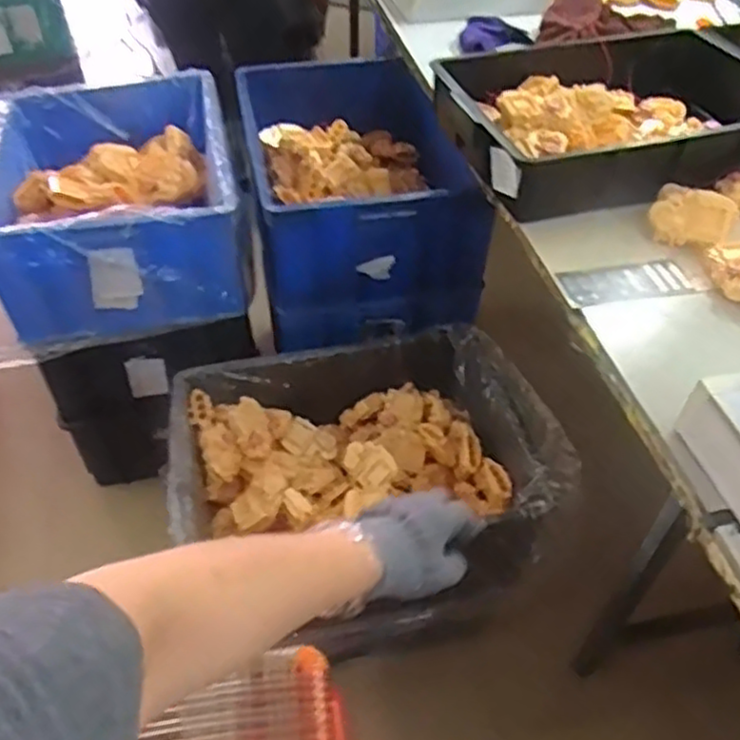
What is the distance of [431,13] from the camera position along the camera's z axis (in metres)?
1.499

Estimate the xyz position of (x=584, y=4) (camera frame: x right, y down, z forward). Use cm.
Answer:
(42.1, -71.8, 139.0)

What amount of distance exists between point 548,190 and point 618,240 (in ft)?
0.377

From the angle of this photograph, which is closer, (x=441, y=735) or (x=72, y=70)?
(x=441, y=735)

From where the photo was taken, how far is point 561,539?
1388 millimetres

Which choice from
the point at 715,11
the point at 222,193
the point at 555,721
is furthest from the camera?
the point at 715,11

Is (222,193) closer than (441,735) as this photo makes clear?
Yes

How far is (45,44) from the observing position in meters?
2.017

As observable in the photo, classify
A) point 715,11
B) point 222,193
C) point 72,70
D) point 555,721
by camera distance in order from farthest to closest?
point 72,70 > point 715,11 > point 555,721 > point 222,193

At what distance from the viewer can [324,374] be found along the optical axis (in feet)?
4.154

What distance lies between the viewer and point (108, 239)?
1117 millimetres

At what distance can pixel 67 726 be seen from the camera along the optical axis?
0.747 feet

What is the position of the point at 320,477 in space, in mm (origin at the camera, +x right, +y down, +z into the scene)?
(-85, 181, 1200)

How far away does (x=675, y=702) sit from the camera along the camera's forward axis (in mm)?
1214

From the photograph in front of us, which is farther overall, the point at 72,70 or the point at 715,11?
the point at 72,70

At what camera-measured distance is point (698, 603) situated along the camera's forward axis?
123.7 cm

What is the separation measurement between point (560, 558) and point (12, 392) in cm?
132.1

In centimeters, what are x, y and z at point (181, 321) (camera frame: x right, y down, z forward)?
(-34.1, -8.8, 127.8)

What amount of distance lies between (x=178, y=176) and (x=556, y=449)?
0.818m

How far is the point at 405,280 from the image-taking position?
52.74 inches

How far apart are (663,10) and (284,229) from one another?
1003mm

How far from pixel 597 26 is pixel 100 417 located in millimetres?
1304

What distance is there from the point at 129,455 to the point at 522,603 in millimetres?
920
